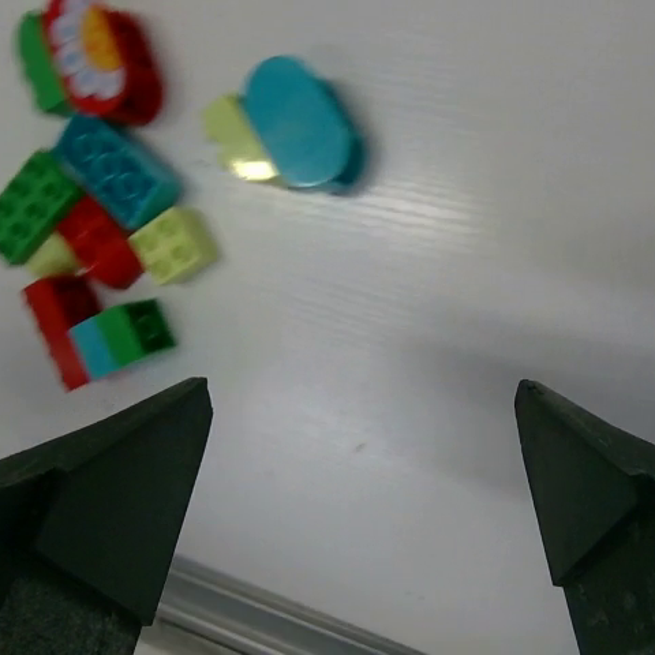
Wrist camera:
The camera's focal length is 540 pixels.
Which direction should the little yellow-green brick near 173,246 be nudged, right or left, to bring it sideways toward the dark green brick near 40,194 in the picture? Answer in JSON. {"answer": "left"}
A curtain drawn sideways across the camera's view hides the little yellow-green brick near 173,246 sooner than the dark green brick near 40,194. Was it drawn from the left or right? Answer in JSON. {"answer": "right"}
